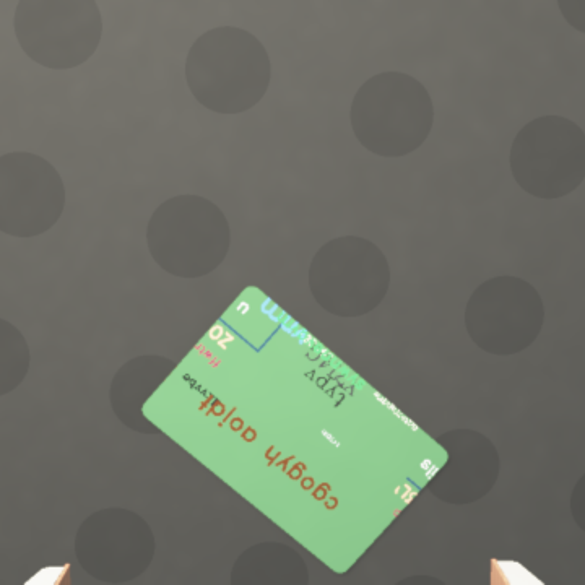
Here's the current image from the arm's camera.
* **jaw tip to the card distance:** 10.6 centimetres
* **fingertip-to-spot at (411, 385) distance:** 11.5 centimetres
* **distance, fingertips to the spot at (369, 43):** 15.9 centimetres
